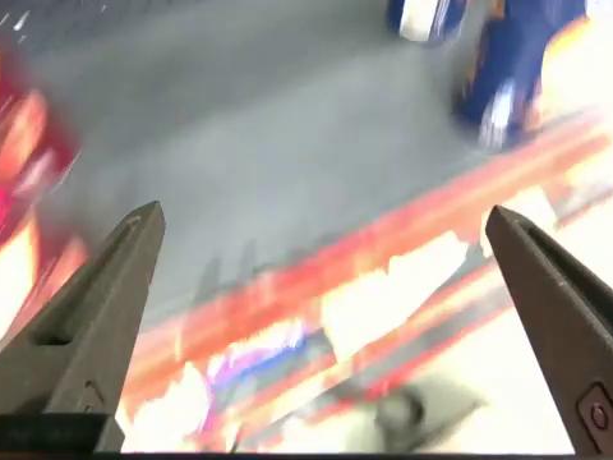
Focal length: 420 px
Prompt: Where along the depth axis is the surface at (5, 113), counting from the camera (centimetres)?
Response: approx. 25.5 cm

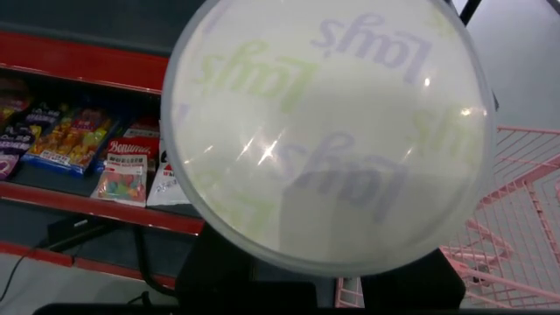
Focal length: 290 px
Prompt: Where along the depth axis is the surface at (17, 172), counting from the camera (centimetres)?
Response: approx. 68.3 cm

